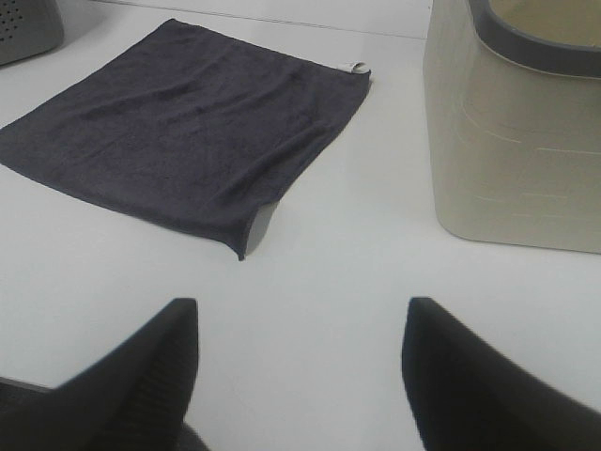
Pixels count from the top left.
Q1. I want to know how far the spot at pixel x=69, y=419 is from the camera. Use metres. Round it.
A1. Around 0.07 metres.

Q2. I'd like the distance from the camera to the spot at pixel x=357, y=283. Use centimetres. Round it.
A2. Around 41 centimetres.

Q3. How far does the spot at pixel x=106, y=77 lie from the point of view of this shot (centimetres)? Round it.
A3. Around 61 centimetres.

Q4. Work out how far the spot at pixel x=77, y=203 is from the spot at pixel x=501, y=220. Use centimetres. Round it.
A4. Around 40 centimetres.

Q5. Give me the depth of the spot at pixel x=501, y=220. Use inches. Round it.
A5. Around 16 inches.

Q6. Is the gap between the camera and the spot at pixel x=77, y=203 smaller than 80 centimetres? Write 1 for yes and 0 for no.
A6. 1

